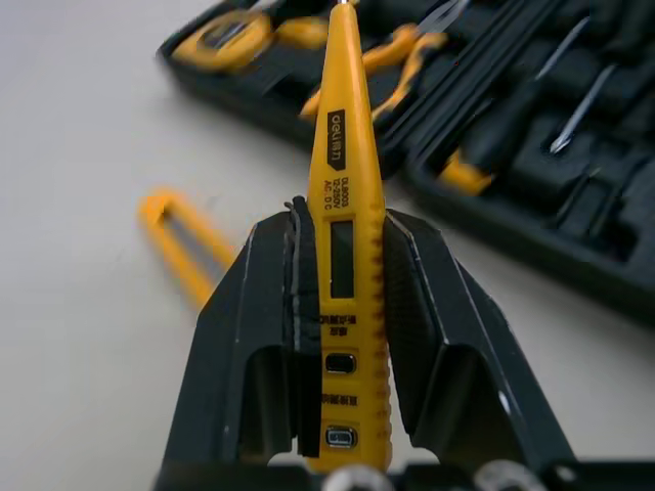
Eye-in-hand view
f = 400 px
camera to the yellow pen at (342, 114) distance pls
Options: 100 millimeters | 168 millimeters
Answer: 100 millimeters
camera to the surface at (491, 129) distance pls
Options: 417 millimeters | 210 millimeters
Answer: 210 millimeters
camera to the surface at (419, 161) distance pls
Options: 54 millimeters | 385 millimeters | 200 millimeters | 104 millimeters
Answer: 200 millimeters
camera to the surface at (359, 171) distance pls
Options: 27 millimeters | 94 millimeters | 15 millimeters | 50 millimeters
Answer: 94 millimeters
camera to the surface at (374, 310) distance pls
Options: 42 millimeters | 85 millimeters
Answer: 85 millimeters
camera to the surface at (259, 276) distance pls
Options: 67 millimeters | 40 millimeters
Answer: 67 millimeters
